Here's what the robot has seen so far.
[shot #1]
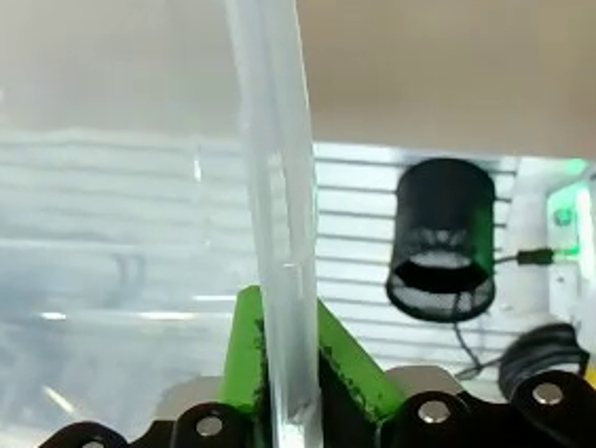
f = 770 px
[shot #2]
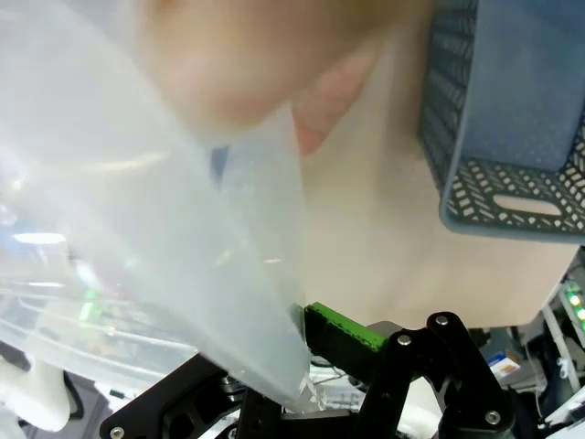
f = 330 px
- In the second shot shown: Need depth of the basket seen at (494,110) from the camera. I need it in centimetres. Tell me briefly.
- About 28.0 centimetres from the camera.
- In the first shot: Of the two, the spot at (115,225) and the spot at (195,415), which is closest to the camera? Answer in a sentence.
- The spot at (195,415) is closer.
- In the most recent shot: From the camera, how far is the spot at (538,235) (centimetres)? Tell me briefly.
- 21.9 centimetres from the camera.
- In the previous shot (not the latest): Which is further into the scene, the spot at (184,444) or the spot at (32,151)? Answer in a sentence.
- I'd go with the spot at (32,151).
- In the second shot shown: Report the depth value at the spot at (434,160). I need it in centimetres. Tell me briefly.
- About 25.1 centimetres from the camera.
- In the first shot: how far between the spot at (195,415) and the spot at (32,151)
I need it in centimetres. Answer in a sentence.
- It's about 13.9 centimetres.
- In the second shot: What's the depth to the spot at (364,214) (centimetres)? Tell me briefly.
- 37.3 centimetres, roughly.
